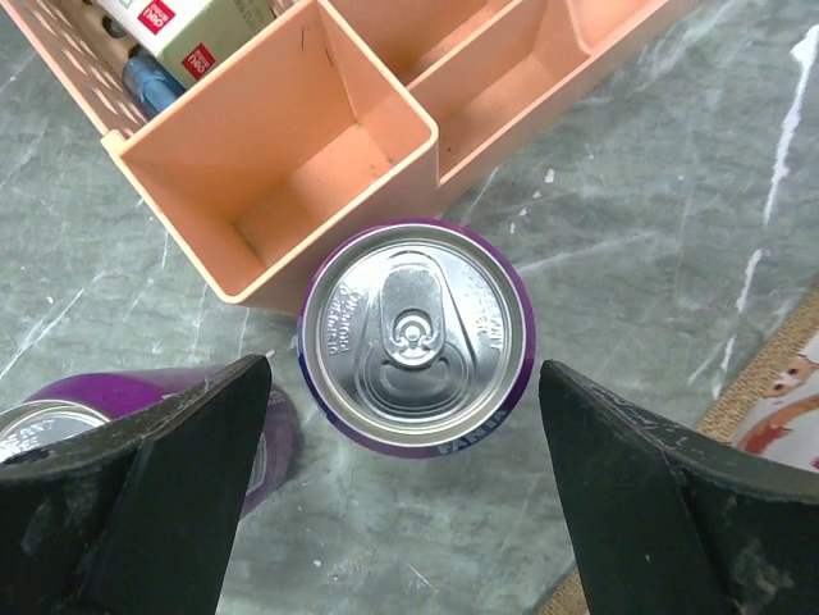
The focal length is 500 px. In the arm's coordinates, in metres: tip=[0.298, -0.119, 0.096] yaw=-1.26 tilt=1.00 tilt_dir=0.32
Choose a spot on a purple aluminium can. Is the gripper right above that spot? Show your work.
Purple aluminium can: at (416, 320)
Spot straight below the gripper: (412, 374)
Gap right in the image ≈ 0.002 m
Gap up in the image ≈ 0.013 m
Image right, in the arm's axes = (cos(yaw), sin(yaw)) = (cos(-1.26), sin(-1.26)) = (0.306, -0.952)
Image up, in the arm's axes = (-sin(yaw), cos(yaw)) = (0.952, 0.306)
Move = gap right * image right + gap up * image up = 0.002 * (0.306, -0.952) + 0.013 * (0.952, 0.306) = (0.013, 0.002) m
Goal = tip + move = (0.298, -0.119) + (0.013, 0.002) = (0.311, -0.117) m
Length of the move = sqrt(0.013^2 + 0.002^2) = 0.013 m
Lined up (within 0.02 m)? 0.013 < 0.02, so yes
